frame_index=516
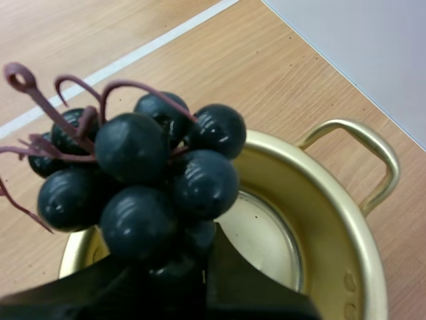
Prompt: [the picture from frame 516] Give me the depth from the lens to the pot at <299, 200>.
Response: 0.171 meters

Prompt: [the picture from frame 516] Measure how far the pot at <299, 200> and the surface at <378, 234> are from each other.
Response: 0.085 meters

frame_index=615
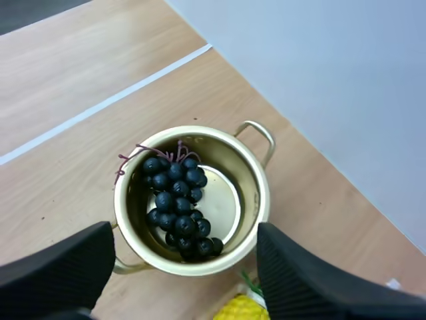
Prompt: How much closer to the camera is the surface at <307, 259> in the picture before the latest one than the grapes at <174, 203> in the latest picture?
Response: 0.103 meters

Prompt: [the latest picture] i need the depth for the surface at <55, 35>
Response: 0.443 meters

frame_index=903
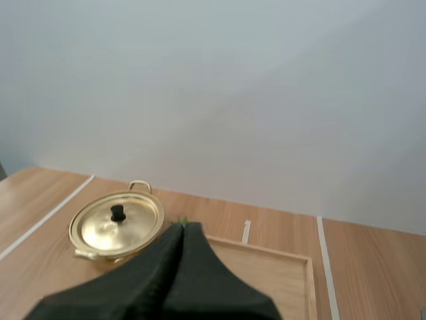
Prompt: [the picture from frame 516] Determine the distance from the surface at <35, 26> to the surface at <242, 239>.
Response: 0.310 meters

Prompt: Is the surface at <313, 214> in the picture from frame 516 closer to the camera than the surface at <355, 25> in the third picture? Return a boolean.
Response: true

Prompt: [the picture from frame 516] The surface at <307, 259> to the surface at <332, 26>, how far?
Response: 0.204 meters

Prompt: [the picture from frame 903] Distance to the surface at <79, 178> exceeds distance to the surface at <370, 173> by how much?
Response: 0.183 meters

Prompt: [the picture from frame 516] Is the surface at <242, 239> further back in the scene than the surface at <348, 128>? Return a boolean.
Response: true

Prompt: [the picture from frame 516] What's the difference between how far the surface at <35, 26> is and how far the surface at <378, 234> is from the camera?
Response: 0.077 meters

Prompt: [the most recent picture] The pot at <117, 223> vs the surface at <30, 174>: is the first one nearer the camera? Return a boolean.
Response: true

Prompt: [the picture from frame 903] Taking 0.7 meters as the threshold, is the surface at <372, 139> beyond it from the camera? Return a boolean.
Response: false

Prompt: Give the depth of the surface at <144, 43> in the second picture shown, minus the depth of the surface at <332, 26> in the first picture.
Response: 0.221 meters

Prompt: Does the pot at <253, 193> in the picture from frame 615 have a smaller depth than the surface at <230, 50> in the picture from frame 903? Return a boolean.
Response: true

